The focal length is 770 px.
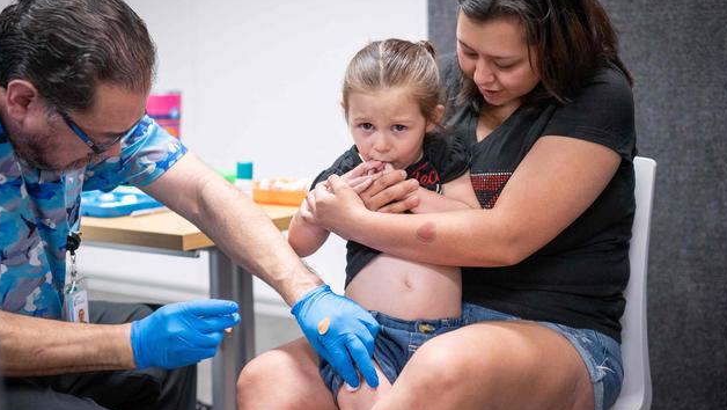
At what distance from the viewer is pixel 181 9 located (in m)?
3.51

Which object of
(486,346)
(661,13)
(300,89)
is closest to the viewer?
(486,346)

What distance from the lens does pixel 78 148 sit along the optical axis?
124 centimetres

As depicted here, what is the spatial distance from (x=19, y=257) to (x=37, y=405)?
0.25 meters

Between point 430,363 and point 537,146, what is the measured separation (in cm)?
39

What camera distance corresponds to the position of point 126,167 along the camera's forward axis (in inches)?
58.0

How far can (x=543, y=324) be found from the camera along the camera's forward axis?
3.94ft

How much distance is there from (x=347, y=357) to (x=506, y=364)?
0.78 feet

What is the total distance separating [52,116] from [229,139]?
2.35m

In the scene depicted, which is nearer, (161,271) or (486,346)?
(486,346)

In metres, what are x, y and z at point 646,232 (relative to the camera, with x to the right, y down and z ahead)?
(0.50, 0.05, 1.36)

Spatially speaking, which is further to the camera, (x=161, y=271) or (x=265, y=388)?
(x=161, y=271)

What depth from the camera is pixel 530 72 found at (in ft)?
4.04

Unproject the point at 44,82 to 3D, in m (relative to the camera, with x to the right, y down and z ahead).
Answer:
(-0.48, -0.18, 1.15)

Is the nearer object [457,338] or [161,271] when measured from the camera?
[457,338]

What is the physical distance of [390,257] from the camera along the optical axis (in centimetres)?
123

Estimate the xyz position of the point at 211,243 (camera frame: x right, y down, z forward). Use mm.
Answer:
(-328, 84, 1665)

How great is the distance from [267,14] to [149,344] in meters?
2.38

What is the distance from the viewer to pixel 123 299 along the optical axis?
151 inches

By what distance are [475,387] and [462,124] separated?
0.51 m

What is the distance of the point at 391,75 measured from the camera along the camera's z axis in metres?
1.23

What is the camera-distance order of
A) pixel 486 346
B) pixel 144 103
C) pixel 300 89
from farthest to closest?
pixel 300 89
pixel 144 103
pixel 486 346

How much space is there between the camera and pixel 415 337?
1.16 meters
